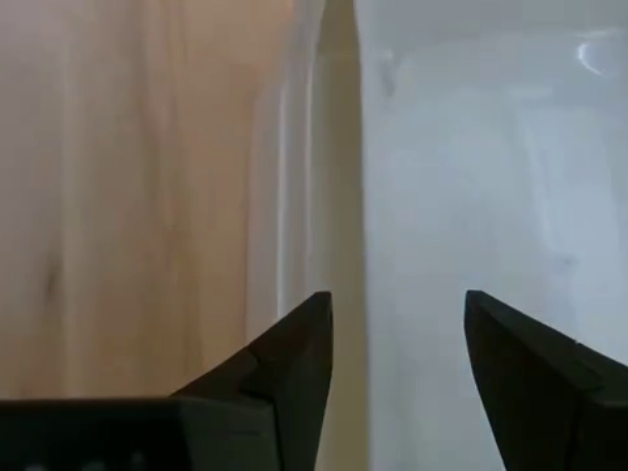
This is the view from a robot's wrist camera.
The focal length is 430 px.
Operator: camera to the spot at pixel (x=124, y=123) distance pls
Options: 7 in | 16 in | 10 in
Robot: 7 in
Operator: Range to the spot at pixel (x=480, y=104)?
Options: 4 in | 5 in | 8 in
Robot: 8 in
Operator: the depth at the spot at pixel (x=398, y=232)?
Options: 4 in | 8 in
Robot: 8 in
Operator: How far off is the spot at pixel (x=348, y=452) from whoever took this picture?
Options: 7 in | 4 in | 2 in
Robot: 7 in
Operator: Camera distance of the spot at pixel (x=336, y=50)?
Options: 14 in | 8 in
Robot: 8 in
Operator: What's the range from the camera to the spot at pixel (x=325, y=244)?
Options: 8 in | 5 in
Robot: 8 in
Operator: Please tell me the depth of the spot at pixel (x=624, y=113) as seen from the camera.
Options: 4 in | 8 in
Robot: 8 in
